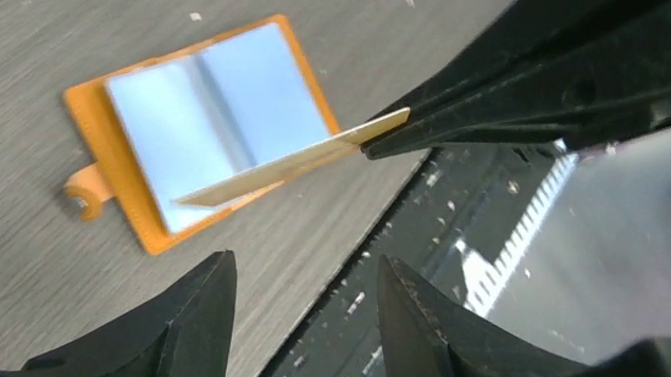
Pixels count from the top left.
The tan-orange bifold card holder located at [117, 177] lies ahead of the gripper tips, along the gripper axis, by 11.6cm.
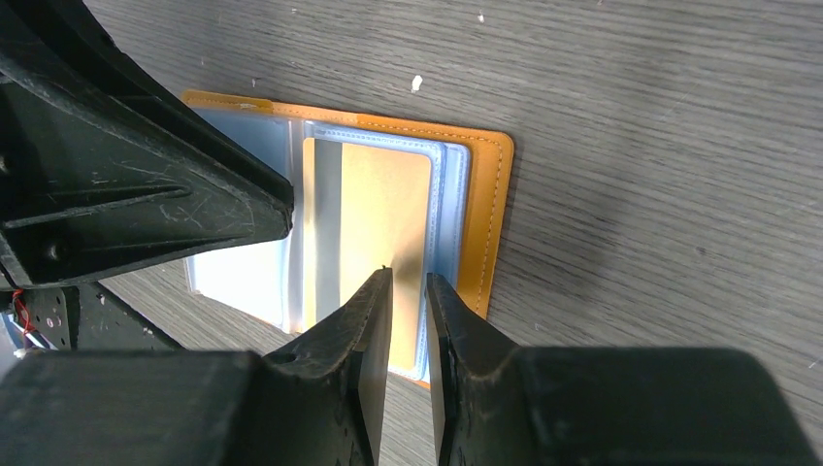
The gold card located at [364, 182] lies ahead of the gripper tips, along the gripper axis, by 3.0cm.
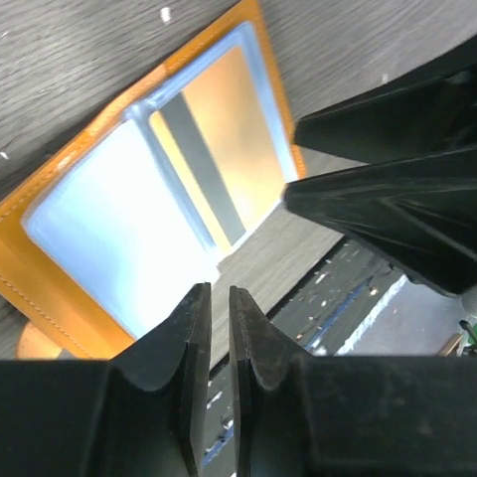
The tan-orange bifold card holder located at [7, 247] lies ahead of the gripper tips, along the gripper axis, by 0.7cm.
